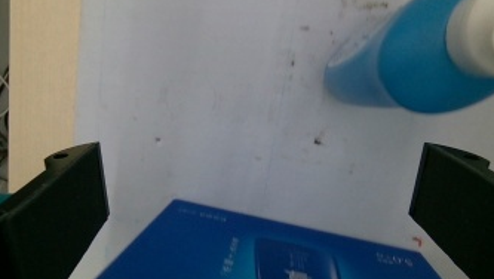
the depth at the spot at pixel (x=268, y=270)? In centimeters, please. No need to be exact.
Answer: 23
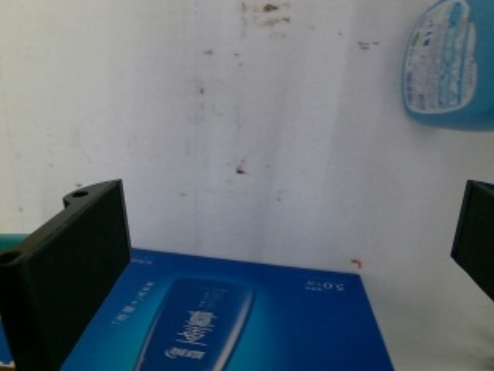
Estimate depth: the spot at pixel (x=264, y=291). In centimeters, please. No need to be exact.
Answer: 27
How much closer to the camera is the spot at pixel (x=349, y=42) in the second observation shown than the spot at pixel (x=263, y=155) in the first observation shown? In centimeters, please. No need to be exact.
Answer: 4
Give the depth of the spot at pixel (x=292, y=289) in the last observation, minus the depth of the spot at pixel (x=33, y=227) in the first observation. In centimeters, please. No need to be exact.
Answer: 21
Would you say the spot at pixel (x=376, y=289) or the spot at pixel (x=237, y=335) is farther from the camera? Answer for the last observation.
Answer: spot at pixel (x=376, y=289)
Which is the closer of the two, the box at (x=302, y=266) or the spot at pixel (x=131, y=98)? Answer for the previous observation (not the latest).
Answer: box at (x=302, y=266)
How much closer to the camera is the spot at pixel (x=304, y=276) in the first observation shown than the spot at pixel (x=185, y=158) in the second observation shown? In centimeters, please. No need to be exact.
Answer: 8
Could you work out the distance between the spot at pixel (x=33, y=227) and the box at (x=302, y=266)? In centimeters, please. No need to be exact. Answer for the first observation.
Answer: 21
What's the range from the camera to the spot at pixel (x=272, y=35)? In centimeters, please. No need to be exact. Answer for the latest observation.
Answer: 28
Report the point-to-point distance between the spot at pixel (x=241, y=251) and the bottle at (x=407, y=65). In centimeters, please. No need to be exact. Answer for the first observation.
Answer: 17
